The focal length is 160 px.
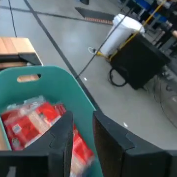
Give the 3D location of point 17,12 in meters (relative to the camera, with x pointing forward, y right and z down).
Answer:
(2.268, -1.057, -1.147)

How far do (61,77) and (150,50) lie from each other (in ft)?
6.37

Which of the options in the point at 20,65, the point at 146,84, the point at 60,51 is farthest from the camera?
the point at 146,84

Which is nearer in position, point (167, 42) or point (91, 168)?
point (91, 168)

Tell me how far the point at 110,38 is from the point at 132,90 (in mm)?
842

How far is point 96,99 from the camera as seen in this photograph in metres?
1.85

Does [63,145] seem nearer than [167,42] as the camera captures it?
Yes

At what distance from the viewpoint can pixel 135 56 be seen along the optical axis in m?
2.20

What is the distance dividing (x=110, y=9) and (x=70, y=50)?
10.200ft

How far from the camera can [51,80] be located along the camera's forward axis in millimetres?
402

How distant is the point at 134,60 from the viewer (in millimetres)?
2221

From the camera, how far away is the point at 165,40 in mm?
2382

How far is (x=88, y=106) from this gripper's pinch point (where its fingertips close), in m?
0.26

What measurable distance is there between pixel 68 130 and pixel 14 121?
0.850ft

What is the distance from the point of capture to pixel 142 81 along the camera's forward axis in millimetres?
2305

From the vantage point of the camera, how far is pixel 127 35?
7.561 ft

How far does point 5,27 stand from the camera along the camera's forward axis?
191.0 cm

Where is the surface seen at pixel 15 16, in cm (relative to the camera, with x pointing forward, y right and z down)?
(216.2, -104.4, -103.2)

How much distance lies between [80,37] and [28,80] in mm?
2437

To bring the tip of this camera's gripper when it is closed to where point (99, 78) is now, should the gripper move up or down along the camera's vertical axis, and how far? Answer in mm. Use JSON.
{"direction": "up", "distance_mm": 153}

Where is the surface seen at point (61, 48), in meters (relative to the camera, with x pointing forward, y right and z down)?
(2.194, -0.386, -0.559)

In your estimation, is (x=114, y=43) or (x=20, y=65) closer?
(x=20, y=65)

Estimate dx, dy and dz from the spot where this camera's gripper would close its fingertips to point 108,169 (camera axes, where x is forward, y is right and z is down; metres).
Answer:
(-0.030, 0.013, 0.021)

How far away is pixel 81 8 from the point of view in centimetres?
361.7

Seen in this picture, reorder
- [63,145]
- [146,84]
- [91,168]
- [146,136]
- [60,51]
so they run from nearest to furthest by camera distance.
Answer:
1. [63,145]
2. [91,168]
3. [146,136]
4. [60,51]
5. [146,84]

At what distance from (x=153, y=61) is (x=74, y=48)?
107.6cm

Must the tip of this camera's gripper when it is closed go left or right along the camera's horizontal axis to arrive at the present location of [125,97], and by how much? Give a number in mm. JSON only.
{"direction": "right", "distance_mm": 480}
